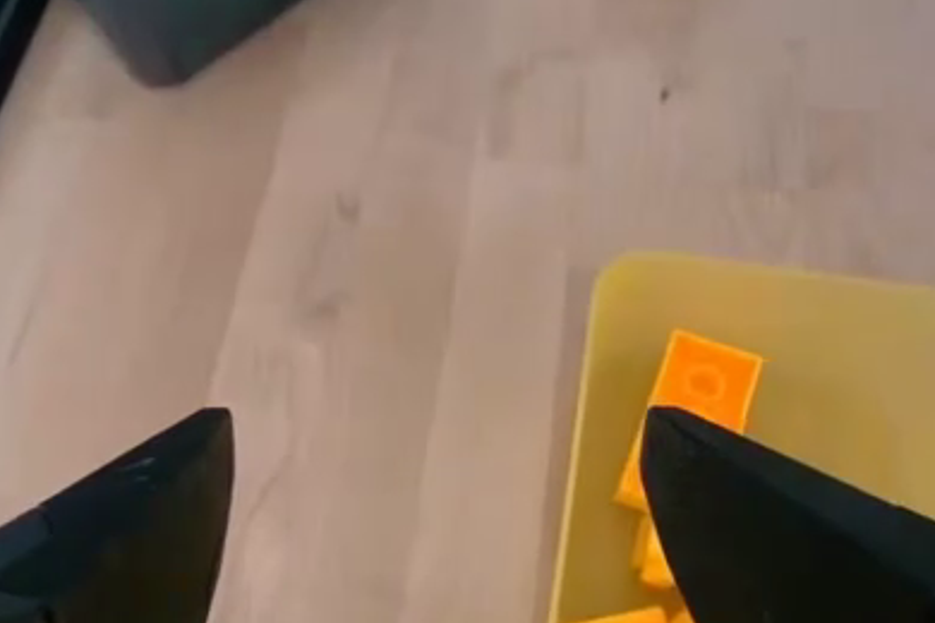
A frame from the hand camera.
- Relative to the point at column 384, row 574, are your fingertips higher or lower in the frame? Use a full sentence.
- In the frame, the fingertips appear higher than the point at column 384, row 574.
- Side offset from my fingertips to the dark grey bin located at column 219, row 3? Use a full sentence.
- The lateral shift required before the jaws line up with the dark grey bin located at column 219, row 3 is 0.081 metres left.
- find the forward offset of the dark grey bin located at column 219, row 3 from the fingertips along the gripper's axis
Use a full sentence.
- In the pointing direction, the distance still to close between the jaws and the dark grey bin located at column 219, row 3 is 0.299 metres.
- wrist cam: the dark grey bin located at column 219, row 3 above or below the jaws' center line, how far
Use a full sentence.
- Aligning the fingers with the dark grey bin located at column 219, row 3, as seen in the wrist camera, takes a vertical move of 0.072 metres up.
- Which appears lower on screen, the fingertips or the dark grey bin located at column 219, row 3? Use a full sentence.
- The fingertips are lower in the photo.
